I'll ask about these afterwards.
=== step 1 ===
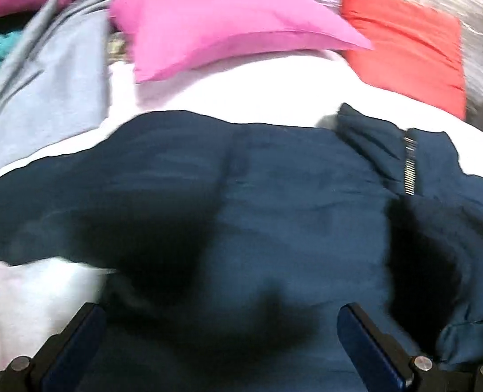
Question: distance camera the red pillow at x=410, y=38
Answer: 538 mm

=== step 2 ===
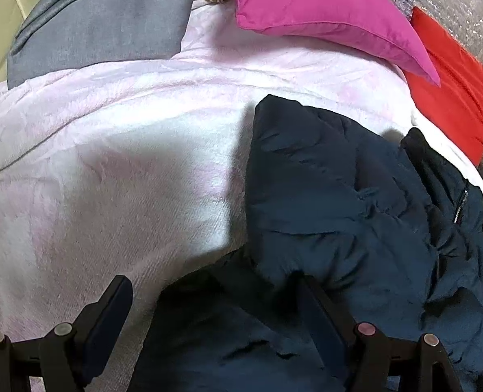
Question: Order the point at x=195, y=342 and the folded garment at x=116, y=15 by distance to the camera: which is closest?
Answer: the point at x=195, y=342

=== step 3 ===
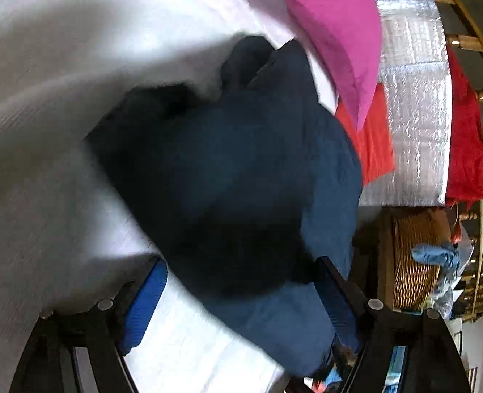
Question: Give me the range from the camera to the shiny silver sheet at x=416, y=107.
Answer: 639 mm

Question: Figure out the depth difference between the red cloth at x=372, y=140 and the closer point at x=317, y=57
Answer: 384 mm

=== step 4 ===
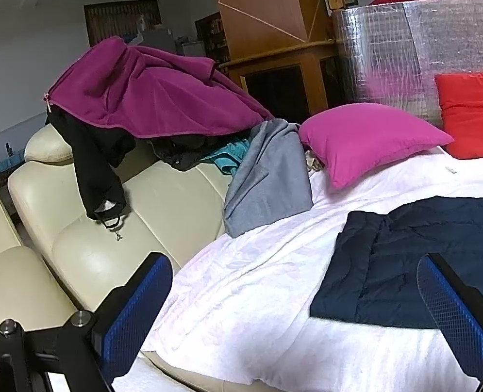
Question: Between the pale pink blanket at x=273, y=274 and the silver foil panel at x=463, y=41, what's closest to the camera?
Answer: the pale pink blanket

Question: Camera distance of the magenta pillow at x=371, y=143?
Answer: 710 mm

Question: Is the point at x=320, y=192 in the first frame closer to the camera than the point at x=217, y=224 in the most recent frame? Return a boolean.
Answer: true

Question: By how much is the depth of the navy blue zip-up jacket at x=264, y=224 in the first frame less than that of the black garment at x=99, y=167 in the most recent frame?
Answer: 424 mm

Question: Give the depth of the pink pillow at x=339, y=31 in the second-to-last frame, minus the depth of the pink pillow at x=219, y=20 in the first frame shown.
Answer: -66 mm

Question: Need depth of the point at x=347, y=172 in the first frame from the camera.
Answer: 254 mm

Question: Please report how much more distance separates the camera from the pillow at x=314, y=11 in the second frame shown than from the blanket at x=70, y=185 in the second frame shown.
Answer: 65 mm

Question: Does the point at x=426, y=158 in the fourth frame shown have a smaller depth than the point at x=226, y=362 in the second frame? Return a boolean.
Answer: false

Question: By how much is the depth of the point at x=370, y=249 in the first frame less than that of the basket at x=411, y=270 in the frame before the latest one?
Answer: 460 mm

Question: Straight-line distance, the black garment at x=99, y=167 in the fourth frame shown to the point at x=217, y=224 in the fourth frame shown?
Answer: 351 mm

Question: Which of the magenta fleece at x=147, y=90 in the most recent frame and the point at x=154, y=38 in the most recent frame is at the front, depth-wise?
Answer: the magenta fleece at x=147, y=90 in the most recent frame

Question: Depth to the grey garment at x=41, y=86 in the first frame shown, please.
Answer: 325 mm

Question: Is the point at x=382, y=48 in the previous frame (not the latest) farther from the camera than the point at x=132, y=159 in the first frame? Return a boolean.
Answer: true

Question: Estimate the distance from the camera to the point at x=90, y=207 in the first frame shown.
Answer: 158 mm

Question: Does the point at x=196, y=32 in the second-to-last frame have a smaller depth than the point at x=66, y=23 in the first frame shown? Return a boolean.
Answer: true

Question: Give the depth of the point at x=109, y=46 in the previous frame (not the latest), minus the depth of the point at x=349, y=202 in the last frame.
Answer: -655 mm

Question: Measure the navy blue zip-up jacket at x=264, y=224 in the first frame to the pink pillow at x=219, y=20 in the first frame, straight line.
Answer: 269 mm

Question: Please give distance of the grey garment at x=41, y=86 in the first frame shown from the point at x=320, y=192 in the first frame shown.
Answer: 433 mm

